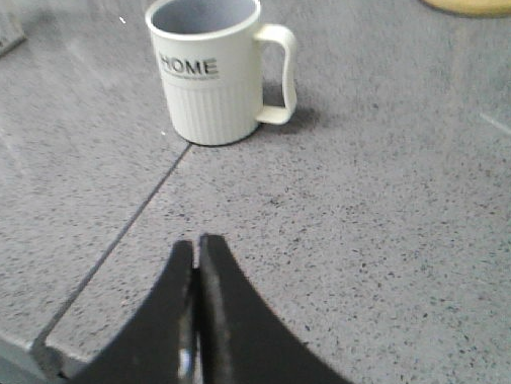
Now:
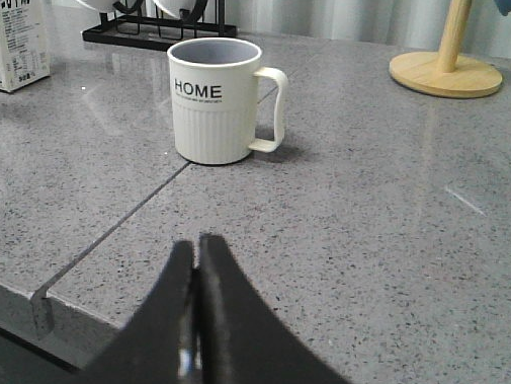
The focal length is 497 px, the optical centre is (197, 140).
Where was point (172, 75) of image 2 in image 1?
[155, 48]
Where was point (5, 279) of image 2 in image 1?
[0, 326]
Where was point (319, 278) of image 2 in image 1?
[353, 294]
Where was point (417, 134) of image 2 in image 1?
[451, 73]
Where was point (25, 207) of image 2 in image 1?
[13, 224]
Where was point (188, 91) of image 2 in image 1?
[178, 69]
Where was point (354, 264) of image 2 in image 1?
[392, 272]
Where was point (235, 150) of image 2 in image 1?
[241, 125]
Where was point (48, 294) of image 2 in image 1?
[48, 342]
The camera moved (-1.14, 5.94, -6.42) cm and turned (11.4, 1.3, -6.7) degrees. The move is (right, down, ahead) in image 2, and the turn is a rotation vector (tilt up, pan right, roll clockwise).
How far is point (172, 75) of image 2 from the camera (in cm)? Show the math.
Match in image 1: (155, 48)
Lens distortion: small
Without the rotation = (155, 48) rotated by (-11.4, -1.3, 6.7) degrees = (150, 143)
Shift in y = 143 - 75 = 68 px
Pixels from centre = 143 - 140 = 3 px
Depth = (focal length * move down - pixels from centre * move ahead) / shift = (497 * 5.94 - 3 * (-6.42)) / 68 = (2952.18 - (-19.26)) / 68 = 2971.44 / 68 = 43.7 cm
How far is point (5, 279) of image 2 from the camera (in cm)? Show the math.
Match in image 1: (0, 326)
Lens distortion: small
Without the rotation = (0, 326) rotated by (-11.4, -1.3, 6.7) degrees = (-62, 423)
Shift in y = 423 - 279 = 144 px
Pixels from centre = 423 - 140 = 283 px
Depth = (focal length * move down - pixels from centre * move ahead) / shift = (497 * 5.94 - 283 * (-6.42)) / 144 = (2952.18 - (-1816.86)) / 144 = 4769.04 / 144 = 33.1 cm
